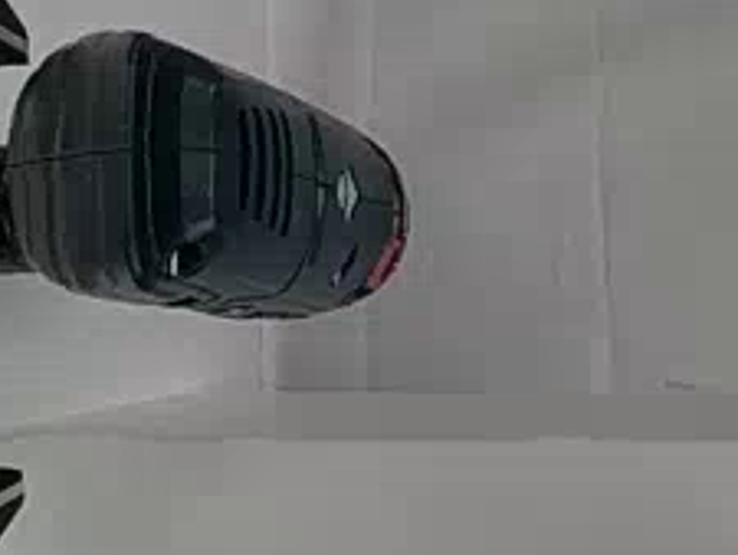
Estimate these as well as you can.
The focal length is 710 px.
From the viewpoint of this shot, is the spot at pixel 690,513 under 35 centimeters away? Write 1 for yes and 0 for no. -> 1
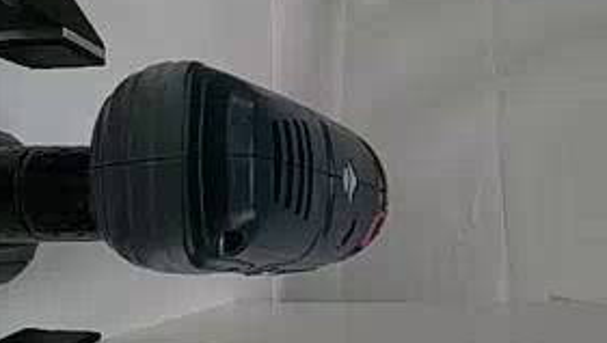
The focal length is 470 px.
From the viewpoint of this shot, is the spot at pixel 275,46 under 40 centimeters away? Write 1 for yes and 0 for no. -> 0
